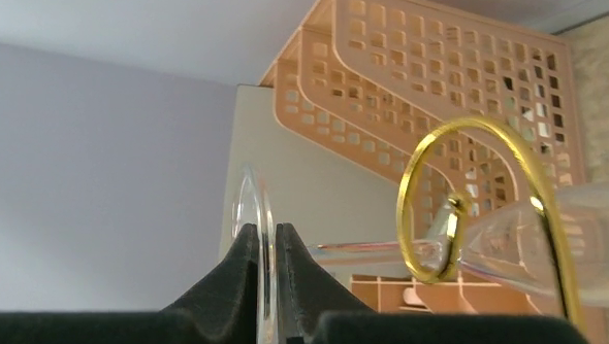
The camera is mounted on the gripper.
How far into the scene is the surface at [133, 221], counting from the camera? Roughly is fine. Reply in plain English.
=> Depth: 827 millimetres.
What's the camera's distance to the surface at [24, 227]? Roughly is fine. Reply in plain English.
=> Its depth is about 764 millimetres.
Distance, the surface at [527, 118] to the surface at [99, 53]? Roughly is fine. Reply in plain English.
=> Estimated: 680 millimetres.
